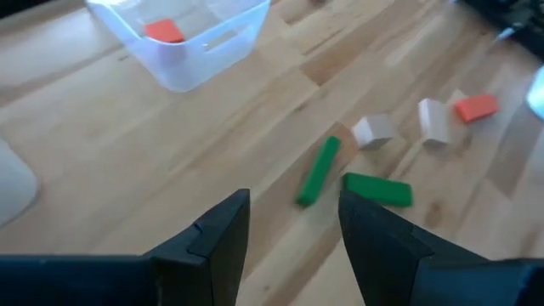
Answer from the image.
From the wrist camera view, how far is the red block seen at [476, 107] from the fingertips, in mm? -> That's about 389 millimeters.
